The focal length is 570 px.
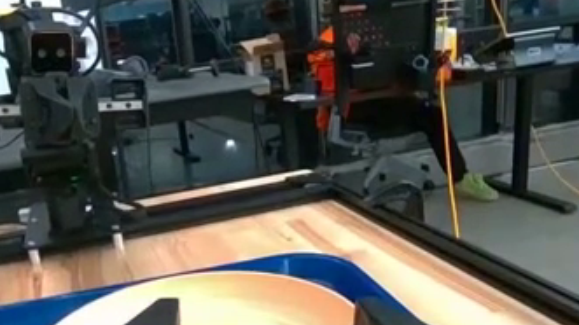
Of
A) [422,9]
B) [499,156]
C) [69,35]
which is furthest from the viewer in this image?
[499,156]

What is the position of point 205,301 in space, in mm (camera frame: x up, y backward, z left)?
(-123, -490, 74)

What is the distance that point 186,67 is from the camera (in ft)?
4.650

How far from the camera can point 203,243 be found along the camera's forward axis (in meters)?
0.691

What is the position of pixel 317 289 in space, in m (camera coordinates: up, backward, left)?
(-0.104, -0.465, -0.022)

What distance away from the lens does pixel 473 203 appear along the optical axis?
326.9 cm

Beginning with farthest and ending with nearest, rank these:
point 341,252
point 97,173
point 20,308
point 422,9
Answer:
point 422,9 → point 97,173 → point 341,252 → point 20,308

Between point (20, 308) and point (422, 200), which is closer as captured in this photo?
point (20, 308)

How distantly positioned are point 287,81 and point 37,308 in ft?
7.757

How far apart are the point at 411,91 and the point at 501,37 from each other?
662mm

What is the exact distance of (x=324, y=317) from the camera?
447 mm

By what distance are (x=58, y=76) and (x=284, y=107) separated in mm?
2204

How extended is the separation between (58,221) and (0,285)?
0.403 feet

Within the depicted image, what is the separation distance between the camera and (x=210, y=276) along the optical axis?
1.636 ft

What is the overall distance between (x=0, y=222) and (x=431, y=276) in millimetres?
620

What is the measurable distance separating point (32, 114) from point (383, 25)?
206.9cm

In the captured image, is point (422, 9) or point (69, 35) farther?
point (422, 9)

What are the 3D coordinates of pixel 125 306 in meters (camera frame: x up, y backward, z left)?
(-0.123, -0.463, 0.140)

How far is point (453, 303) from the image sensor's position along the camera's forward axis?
1.662 ft

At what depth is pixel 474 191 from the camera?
339.1 cm

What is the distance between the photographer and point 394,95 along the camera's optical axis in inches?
101.42

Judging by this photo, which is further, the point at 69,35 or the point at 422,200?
the point at 422,200

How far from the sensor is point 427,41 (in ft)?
8.343
